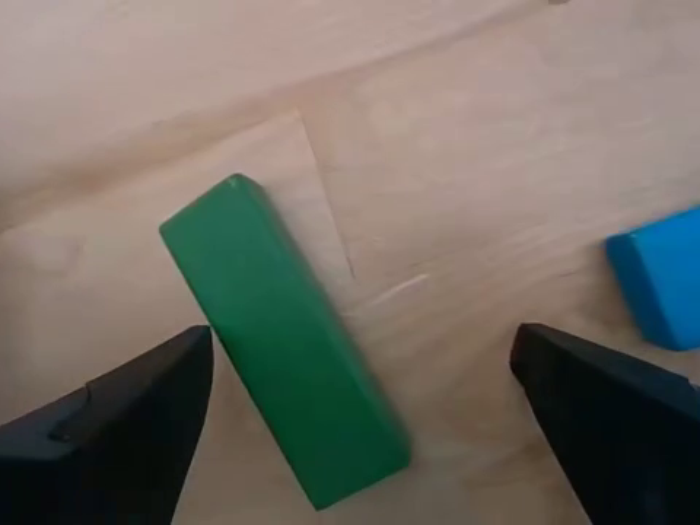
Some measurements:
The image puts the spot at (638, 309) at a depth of 10.5 cm.
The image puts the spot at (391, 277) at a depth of 11.6 cm.
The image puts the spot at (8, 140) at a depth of 13.5 cm.
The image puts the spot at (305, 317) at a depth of 10.7 cm.
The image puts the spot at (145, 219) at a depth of 12.7 cm.
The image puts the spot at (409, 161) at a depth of 11.6 cm.
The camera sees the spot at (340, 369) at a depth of 10.6 cm.
